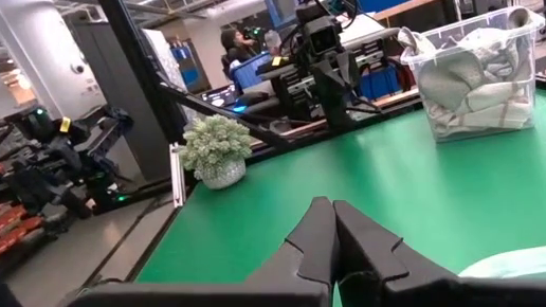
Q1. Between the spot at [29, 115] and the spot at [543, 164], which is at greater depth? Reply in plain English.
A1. Ranking the spot at [29, 115] and the spot at [543, 164] by depth, the farther comes out as the spot at [29, 115].

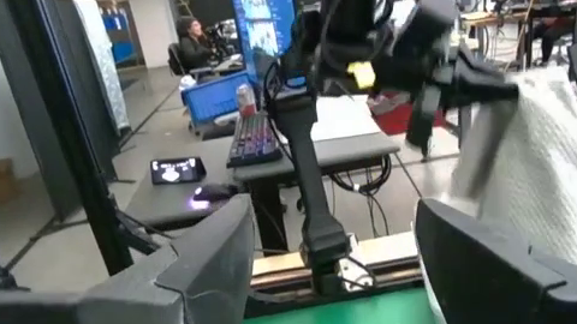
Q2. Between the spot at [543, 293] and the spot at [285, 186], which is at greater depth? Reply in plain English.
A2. Ranking the spot at [543, 293] and the spot at [285, 186] by depth, the farther comes out as the spot at [285, 186].

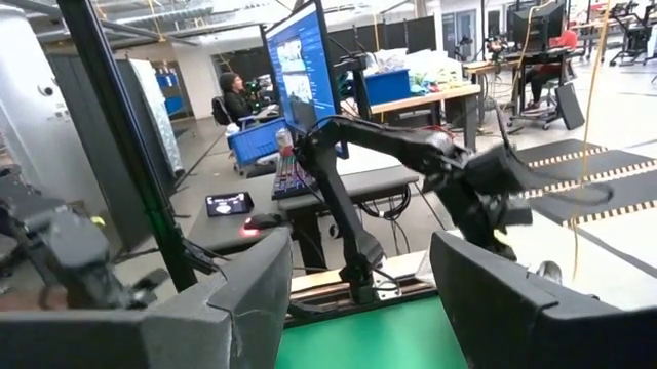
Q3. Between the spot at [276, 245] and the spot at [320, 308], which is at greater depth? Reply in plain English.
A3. Ranking the spot at [276, 245] and the spot at [320, 308] by depth, the farther comes out as the spot at [320, 308].

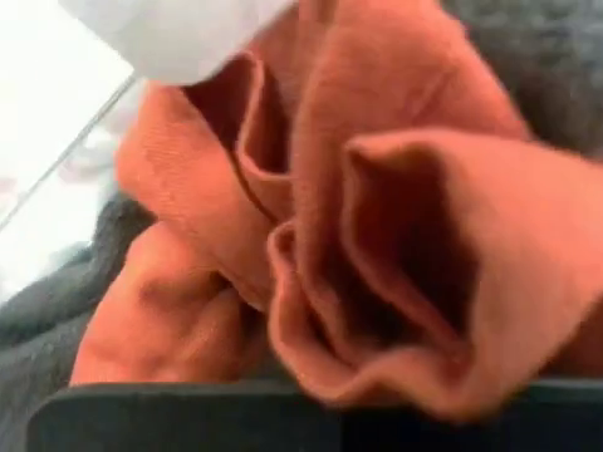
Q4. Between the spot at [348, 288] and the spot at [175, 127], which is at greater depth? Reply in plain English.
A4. Ranking the spot at [348, 288] and the spot at [175, 127] by depth, the farther comes out as the spot at [175, 127].

